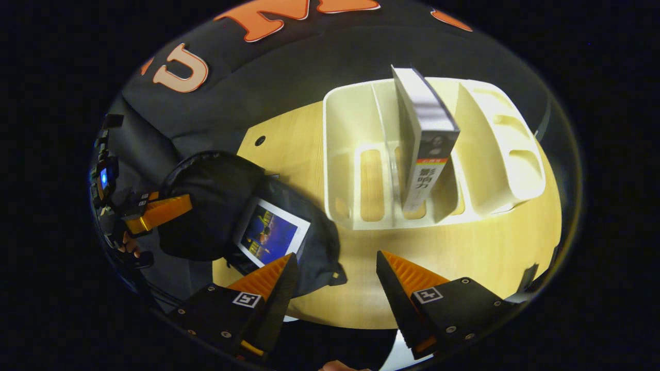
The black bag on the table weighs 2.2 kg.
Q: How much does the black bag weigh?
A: The black bag weighs 2.2 kg.
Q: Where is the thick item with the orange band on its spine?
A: In the cream-coloured divided holder
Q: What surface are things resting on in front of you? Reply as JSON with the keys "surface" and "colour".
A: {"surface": "wooden tabletop", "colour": "light brown"}
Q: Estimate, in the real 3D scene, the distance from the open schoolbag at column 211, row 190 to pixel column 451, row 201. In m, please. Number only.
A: 0.375
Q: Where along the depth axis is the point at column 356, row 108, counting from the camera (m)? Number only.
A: 0.272
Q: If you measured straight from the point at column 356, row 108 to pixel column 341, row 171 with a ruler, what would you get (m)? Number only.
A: 0.139
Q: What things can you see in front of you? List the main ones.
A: Book, plastic organiser, black bag, picture-covered item, table, wall letters
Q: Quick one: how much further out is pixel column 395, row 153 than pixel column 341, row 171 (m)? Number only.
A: 0.062
